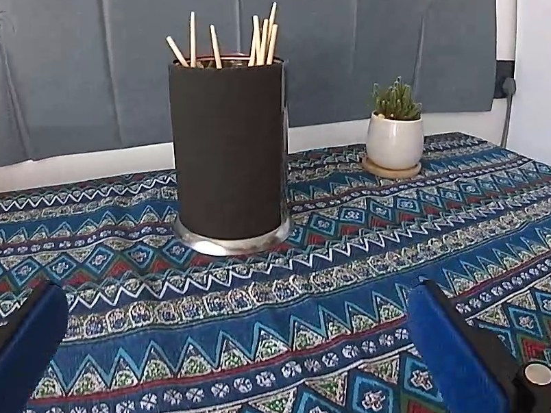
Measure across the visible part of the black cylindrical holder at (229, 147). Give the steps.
Actual size ≈ 9.8 cm
Edges: (174, 158), (285, 153)
Apparent size = √((285 − 174)² + (158 − 153)²) = 111 px
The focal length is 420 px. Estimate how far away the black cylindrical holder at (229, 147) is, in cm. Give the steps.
Depth = focal length × actual size / apparent size = 420 × 9.8 / 111 = 37.1 cm
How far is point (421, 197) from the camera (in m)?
0.453
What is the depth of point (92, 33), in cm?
56.6
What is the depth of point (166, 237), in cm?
40.1
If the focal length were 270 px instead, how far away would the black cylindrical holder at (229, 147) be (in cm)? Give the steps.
Depth = focal length × actual size / apparent size = 270 × 9.8 / 111 = 23.8 cm
